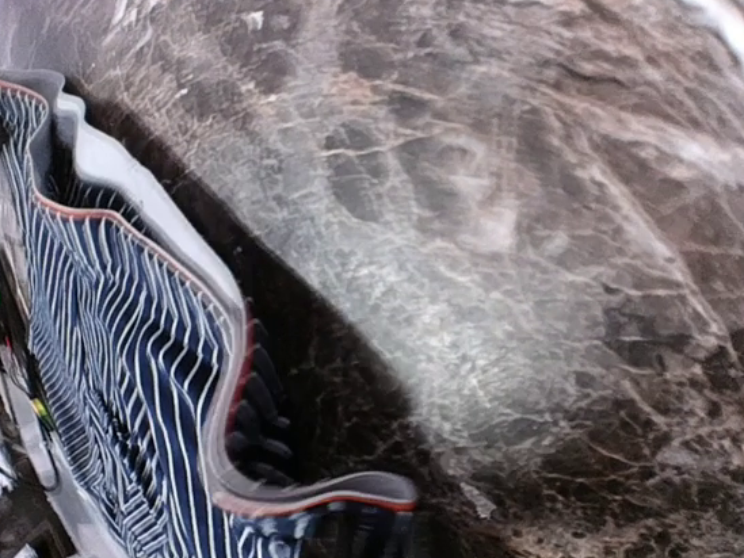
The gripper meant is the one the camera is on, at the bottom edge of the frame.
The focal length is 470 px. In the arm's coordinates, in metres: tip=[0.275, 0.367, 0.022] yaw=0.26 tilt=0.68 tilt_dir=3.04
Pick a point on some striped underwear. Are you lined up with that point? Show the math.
Striped underwear: at (122, 379)
Where the gripper would land if lowered straight down: (397, 534)
Error right in the picture ≈ -0.131 m
Error up in the picture ≈ 0.010 m
Picture right, in the arm's axes = (cos(yaw), sin(yaw)) = (cos(0.26), sin(0.26)) = (0.966, 0.257)
Picture up, in the arm's axes = (-sin(yaw), cos(yaw)) = (-0.257, 0.966)
Move = error right × picture right + error up × picture up = -0.131 × (0.966, 0.257) + 0.010 × (-0.257, 0.966) = (-0.129, -0.024) m
New position = tip + move = (0.275, 0.367) + (-0.129, -0.024) = (0.146, 0.343) m
Length of the move = √((-0.129)² + (-0.024)²) = 0.131 m
Lined up (within 0.02 m)? 0.131 ≥ 0.02, so no
